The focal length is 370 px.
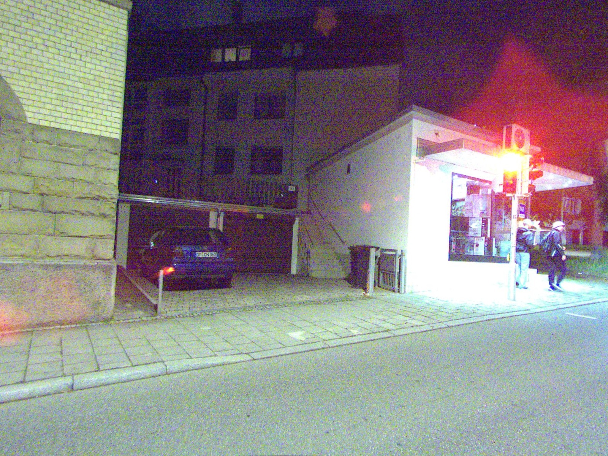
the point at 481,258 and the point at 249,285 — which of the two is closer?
the point at 249,285

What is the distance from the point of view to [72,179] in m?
5.20

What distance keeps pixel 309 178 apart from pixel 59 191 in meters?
12.1

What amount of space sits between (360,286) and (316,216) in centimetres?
652

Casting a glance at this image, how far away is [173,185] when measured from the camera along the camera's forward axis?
12.1m

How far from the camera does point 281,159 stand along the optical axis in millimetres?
18275

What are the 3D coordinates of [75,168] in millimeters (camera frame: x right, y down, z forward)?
(-3277, -813, 5210)

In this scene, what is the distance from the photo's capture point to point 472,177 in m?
10.4

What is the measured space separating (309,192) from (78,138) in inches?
455

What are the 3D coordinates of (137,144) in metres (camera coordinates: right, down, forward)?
(-9.89, -4.76, 21.74)

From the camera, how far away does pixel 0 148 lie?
4.71 meters

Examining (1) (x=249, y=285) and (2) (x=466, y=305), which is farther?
(1) (x=249, y=285)

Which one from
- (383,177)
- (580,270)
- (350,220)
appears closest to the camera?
(383,177)

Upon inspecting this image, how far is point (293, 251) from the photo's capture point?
1385 centimetres

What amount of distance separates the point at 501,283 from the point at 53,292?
10543 mm

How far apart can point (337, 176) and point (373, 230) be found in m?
3.39

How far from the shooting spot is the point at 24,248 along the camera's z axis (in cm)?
486

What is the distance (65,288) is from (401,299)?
607cm

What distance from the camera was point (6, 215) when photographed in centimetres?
477

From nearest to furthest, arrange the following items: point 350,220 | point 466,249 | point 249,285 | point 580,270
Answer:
point 249,285 → point 466,249 → point 350,220 → point 580,270

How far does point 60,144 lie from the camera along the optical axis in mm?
5097

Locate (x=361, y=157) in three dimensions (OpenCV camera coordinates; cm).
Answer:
(174, -209, 1158)

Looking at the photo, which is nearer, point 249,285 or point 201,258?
point 201,258
